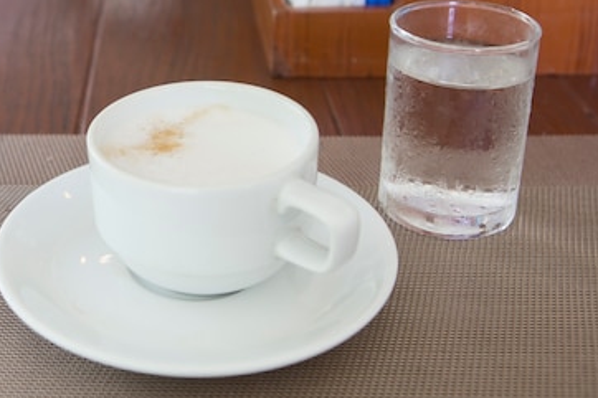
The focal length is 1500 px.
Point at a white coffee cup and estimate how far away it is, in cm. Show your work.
Position in the image: (215, 187)
Endpoints: (90, 151), (357, 230)
Apparent size = sqrt((357 - 90)^2 + (230 - 151)^2) = 278 px
Real size: about 9.6 cm
Distance from the camera = focal length * real size / apparent size = 1500 * 9.6 / 278 = 51.8 cm
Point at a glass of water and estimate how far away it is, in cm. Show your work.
Position in the image: (456, 116)
Endpoints: (443, 236), (468, 0)
Apparent size = sqrt((468 - 443)^2 + (236 - 0)^2) = 237 px
Real size: about 9.3 cm
Distance from the camera = focal length * real size / apparent size = 1500 * 9.3 / 237 = 58.9 cm
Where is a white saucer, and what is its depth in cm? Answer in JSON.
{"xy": [179, 327], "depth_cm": 51.3}
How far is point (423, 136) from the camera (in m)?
0.592
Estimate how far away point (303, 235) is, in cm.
51.8
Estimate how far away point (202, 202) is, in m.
0.495
